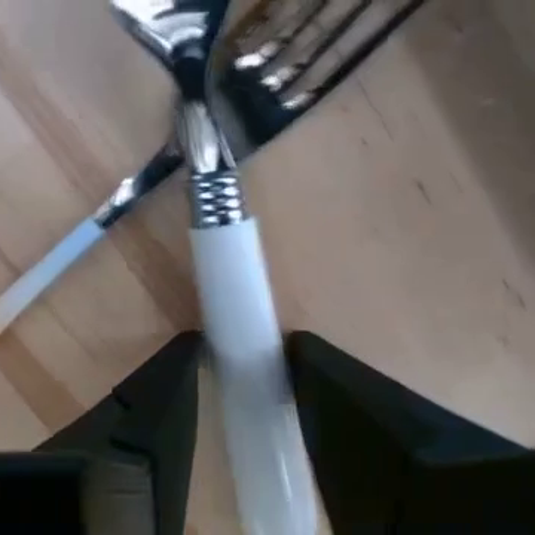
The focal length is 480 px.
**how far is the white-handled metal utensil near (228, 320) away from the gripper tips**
0.5 in.

